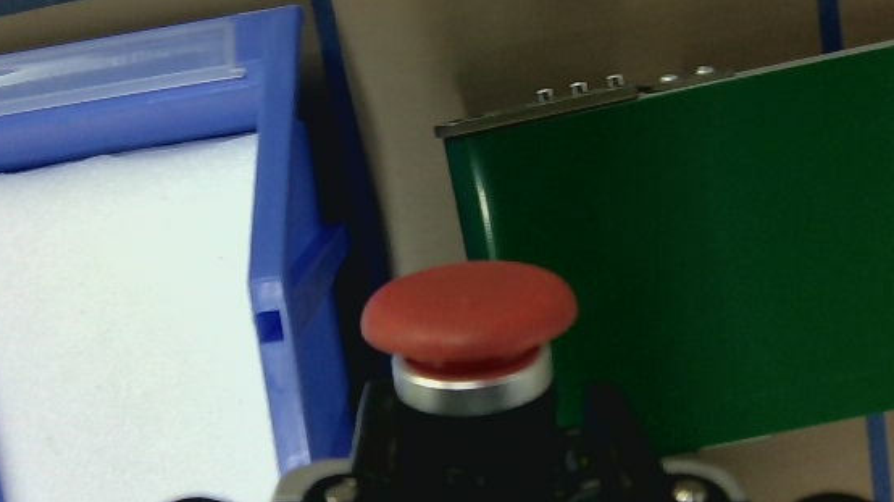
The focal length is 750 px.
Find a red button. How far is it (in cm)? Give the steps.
Position in the image: (472, 318)
Opposite edges: (362, 319), (573, 319)
Size in pixels = 573 - 362 = 211 px
Actual size: about 4.1 cm
Distance from the camera = focal length * actual size / size in pixels = 750 * 4.1 / 211 = 14.6 cm
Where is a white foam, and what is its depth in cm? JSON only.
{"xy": [99, 270], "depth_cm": 35.0}
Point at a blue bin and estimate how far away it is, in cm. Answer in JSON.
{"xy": [218, 76], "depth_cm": 30.3}
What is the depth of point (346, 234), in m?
0.366
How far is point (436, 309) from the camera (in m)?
0.143
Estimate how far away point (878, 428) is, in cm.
38.9
